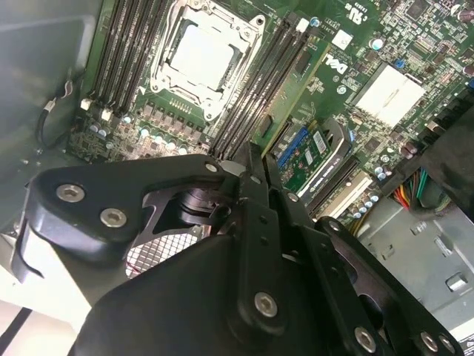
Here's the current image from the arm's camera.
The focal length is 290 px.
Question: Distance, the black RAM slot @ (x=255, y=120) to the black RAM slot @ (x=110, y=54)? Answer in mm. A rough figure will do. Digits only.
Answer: 142

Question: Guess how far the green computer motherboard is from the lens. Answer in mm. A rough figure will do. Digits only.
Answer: 263

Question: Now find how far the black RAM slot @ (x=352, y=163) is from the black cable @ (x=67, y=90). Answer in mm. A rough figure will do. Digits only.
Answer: 276

